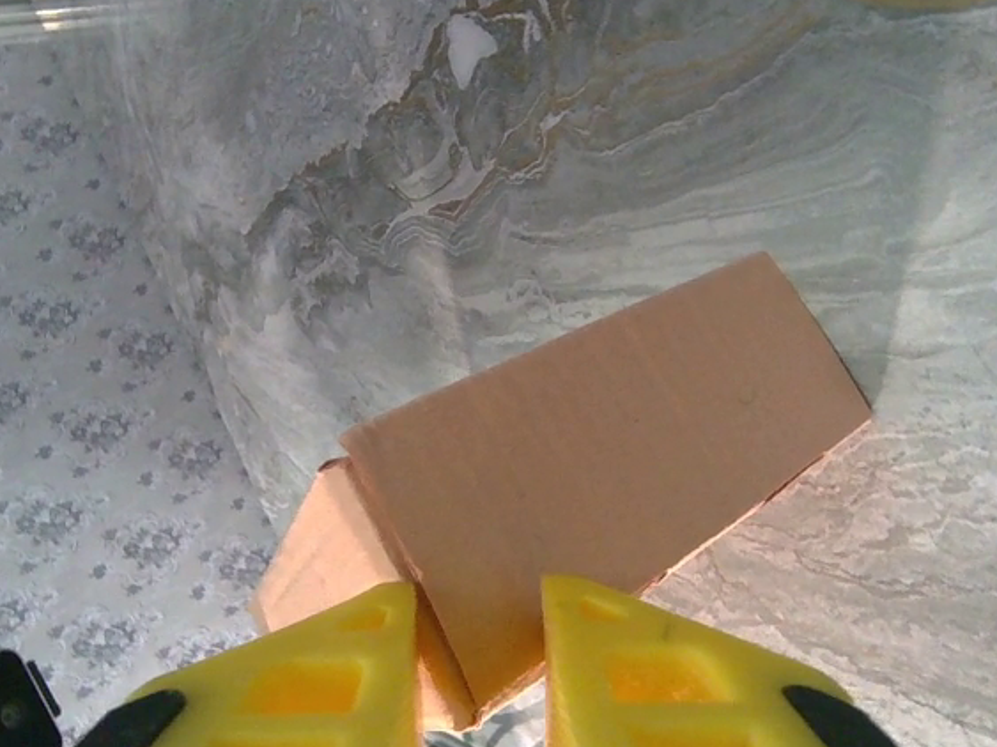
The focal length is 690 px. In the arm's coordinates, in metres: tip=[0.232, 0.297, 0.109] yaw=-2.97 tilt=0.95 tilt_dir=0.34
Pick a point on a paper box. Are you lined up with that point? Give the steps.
Paper box: pixel (594, 457)
Spot straight below the gripper: (586, 548)
Gap right in the image ~ -0.008 m
Gap up in the image ~ 0.007 m
Image right, in the arm's axes = (cos(yaw), sin(yaw)) = (cos(-2.97), sin(-2.97)) = (-0.985, -0.171)
Image up, in the arm's axes = (-sin(yaw), cos(yaw)) = (0.171, -0.985)
Move = gap right * image right + gap up * image up = -0.008 * (-0.985, -0.171) + 0.007 * (0.171, -0.985) = (0.009, -0.006) m
New position = tip + move = (0.232, 0.297) + (0.009, -0.006) = (0.241, 0.291) m
Length of the move = sqrt(0.009**2 + (-0.006)**2) = 0.011 m
Lined up (within 0.02 m)? 0.011 < 0.02, so yes
